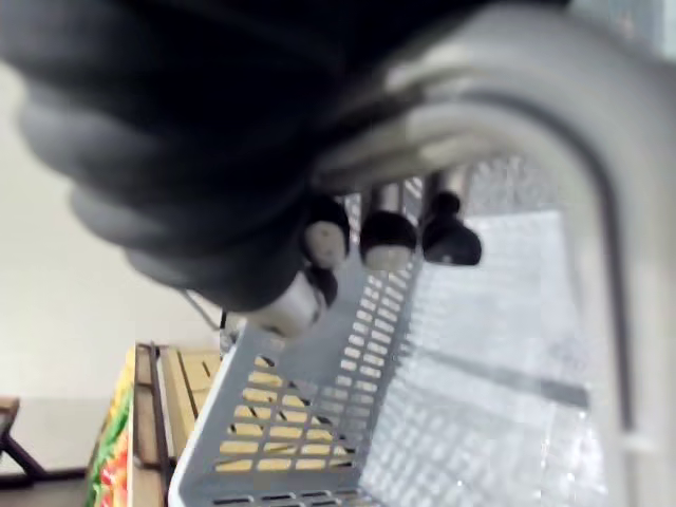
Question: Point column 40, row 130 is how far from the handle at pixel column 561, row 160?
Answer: 78 millimetres

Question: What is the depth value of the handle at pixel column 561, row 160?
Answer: 47 millimetres

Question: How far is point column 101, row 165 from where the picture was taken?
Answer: 48 millimetres

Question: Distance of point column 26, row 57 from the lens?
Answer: 40 millimetres

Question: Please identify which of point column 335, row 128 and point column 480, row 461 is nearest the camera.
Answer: Point column 335, row 128

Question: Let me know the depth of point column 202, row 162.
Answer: 51 millimetres

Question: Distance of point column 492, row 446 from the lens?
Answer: 235 millimetres

